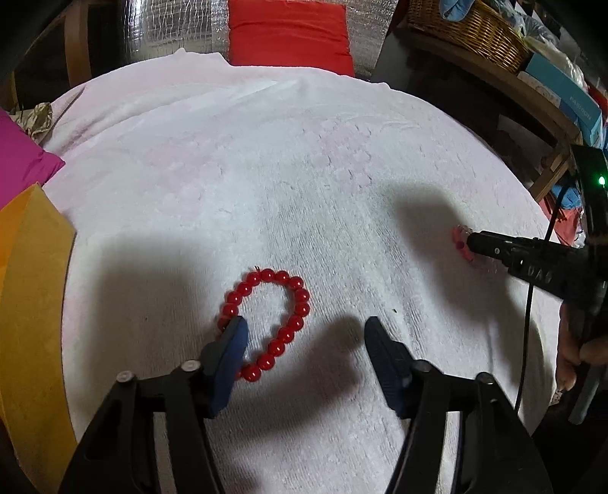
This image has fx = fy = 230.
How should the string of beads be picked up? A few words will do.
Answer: Gently, without pulling the string.
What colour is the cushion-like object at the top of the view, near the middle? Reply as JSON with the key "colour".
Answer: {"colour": "red"}
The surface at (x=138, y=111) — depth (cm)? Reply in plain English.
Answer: About 26.1 centimetres from the camera.
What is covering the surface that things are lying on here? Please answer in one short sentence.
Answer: The surface is covered with a white cloth.
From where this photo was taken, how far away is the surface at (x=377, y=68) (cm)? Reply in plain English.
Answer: That's 70.9 centimetres.
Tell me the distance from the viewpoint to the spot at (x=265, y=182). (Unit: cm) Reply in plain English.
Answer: The spot at (x=265, y=182) sits about 18.4 centimetres away.
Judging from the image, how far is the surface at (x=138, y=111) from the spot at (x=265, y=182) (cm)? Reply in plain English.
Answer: roughly 32.4 centimetres
